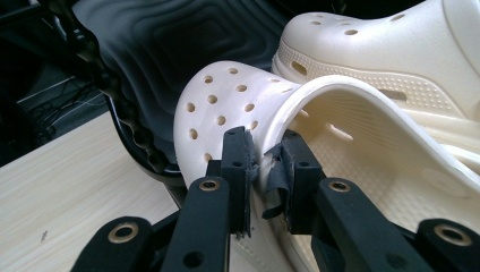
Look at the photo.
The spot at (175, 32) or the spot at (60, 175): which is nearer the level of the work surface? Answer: It's the spot at (60, 175).
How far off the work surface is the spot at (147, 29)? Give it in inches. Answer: Its height is 6.9 in.
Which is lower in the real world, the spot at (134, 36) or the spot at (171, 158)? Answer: It's the spot at (171, 158).
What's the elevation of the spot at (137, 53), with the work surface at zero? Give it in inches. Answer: It's 6.2 in up.
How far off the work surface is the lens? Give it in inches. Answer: It's 11.0 in up.
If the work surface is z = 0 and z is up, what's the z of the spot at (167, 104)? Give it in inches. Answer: Its height is 4.6 in.
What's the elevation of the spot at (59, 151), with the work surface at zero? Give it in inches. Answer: Its height is 0.0 in.
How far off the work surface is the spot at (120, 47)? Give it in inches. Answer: Its height is 6.6 in.
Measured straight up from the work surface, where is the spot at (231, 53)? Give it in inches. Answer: It's 4.9 in up.
